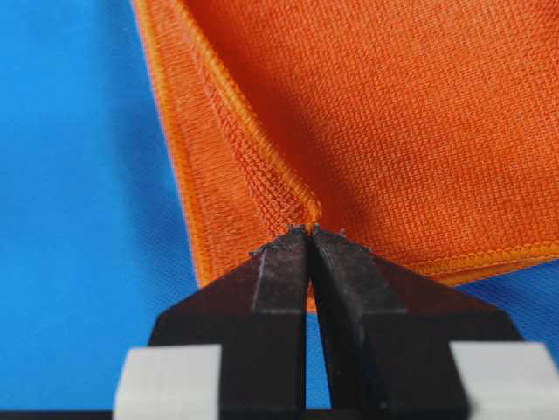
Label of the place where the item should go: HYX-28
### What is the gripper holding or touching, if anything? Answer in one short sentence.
The gripper's tips are at a fold of an orange cloth and seem to be pinching it.

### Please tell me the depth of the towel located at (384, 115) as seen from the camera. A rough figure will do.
Roughly 0.18 m

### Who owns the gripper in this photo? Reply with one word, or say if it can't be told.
Unknown

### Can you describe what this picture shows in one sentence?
A black gripper with pale parts at its base reaches toward a folded orange cloth lying on a blue surface.

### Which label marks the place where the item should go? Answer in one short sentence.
The item should go to the place labelled HYX-28.

